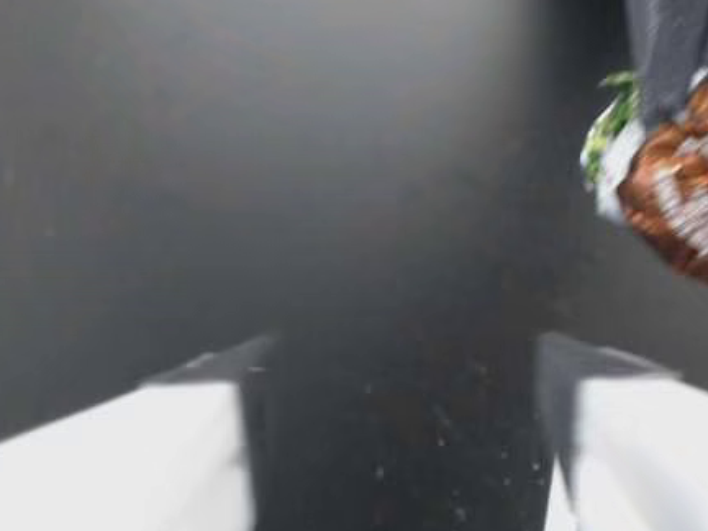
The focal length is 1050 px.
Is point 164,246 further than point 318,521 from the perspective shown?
Yes

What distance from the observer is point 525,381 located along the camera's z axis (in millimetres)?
324

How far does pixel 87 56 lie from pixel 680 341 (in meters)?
0.24

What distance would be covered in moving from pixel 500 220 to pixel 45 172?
0.16 meters

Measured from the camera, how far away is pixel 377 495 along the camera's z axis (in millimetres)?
293

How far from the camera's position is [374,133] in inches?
15.52

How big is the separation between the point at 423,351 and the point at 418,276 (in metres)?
0.03

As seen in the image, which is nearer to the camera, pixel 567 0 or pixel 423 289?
pixel 423 289

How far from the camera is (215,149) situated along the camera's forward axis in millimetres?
381

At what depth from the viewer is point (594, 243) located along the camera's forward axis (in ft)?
1.20

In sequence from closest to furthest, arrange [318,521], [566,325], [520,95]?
[318,521] → [566,325] → [520,95]

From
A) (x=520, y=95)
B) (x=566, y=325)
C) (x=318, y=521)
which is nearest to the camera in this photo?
(x=318, y=521)

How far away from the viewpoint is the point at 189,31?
1.391ft

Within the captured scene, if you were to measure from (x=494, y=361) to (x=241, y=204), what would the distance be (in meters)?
0.10

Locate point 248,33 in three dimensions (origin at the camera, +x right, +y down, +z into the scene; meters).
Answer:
(-0.042, -0.093, 0.427)

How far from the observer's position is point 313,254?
1.153ft

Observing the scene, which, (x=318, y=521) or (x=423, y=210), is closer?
(x=318, y=521)

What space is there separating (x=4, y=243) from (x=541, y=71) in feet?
0.72

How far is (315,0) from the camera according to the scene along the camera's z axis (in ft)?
1.46

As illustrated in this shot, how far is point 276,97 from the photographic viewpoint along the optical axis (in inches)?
15.85

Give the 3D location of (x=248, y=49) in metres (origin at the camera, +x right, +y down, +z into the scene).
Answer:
(-0.041, -0.085, 0.420)

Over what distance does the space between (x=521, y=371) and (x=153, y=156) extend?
0.15 meters

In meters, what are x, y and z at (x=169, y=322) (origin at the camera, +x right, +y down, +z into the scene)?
(-0.057, 0.018, 0.328)
